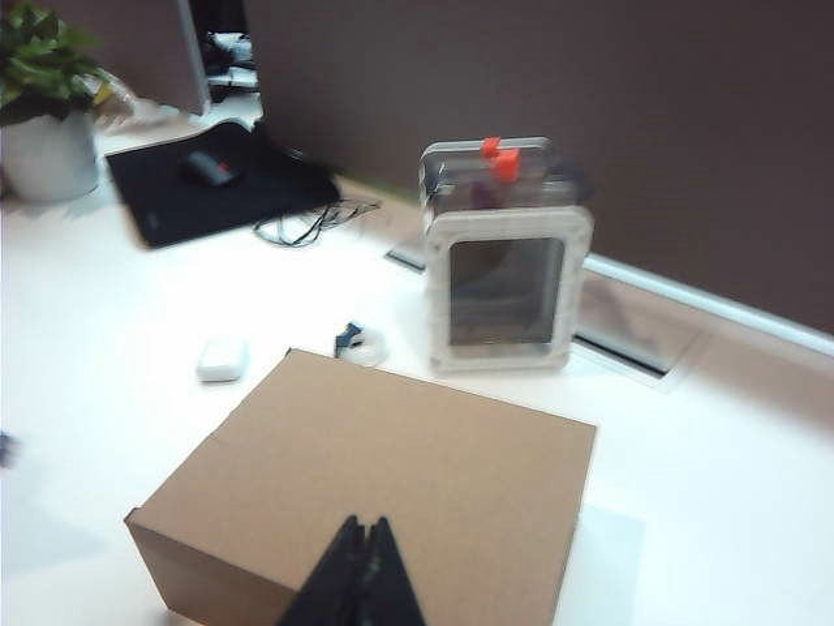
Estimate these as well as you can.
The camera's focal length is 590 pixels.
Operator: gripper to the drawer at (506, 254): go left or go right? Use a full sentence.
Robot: For alignment with the drawer at (506, 254), the direction of travel is right.
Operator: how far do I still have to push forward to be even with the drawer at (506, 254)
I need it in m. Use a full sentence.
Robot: In the gripper's forward direction, the gap from the tips to the drawer at (506, 254) measures 0.396 m.
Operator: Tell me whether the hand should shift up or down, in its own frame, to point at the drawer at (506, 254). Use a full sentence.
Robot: For pointing at the drawer at (506, 254), the required vertical shift in gripper coordinates is down.
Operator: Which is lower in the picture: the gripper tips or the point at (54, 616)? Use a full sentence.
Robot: In the picture, the point at (54, 616) appears lower than the gripper tips.
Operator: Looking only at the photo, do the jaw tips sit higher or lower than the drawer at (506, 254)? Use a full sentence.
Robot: The jaw tips are lower in the photo.
